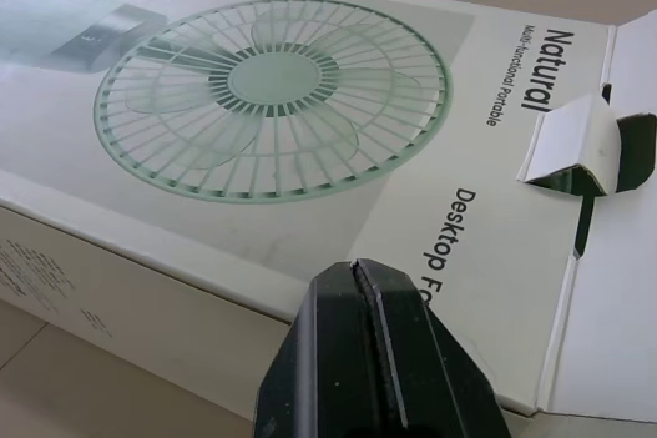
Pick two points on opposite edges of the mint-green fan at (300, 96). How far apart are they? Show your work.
Actual size ≈ 10.5 cm
Opposite edges: (97, 130), (447, 72)
Size in pixels = sqrt((447 - 97)^2 + (130 - 72)^2) = 355 px
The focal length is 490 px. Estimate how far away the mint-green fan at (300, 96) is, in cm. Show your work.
Distance = focal length * actual size / size in pixels = 490 * 10.5 / 355 = 14.5 cm
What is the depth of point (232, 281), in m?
0.10
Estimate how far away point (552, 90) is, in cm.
14.6
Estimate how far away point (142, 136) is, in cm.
13.5
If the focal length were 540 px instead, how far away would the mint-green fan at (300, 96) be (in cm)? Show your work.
Distance = focal length * actual size / size in pixels = 540 * 10.5 / 355 = 16.0 cm
